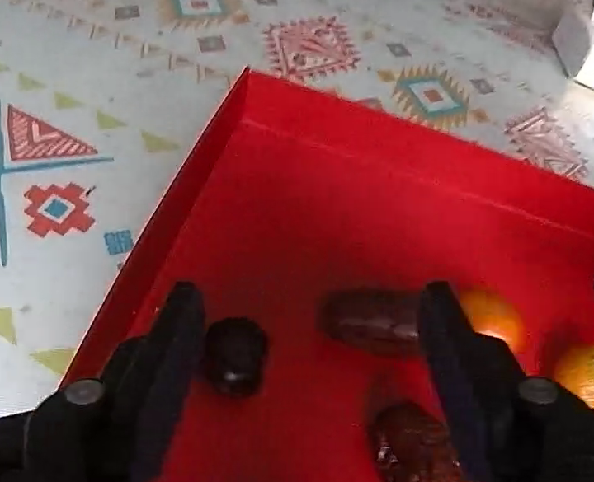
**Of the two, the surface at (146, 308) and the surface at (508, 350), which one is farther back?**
surface at (146, 308)

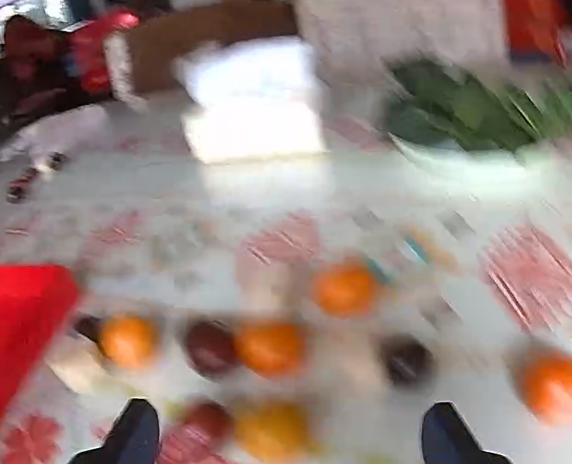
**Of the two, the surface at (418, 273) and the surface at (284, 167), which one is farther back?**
surface at (284, 167)

